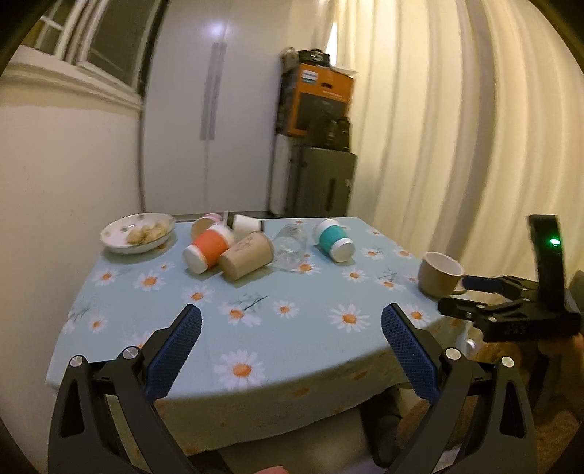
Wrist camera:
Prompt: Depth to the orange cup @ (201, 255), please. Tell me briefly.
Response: I'd estimate 0.37m.

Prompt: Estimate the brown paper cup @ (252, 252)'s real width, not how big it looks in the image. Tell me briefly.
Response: 0.06m

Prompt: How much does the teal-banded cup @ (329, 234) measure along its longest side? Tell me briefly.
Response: close to 0.11m

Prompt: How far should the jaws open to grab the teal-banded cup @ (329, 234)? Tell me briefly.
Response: About 0.06m.

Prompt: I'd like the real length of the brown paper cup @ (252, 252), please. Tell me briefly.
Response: Probably 0.10m.

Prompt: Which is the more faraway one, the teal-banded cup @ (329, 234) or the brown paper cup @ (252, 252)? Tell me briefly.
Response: I think the teal-banded cup.

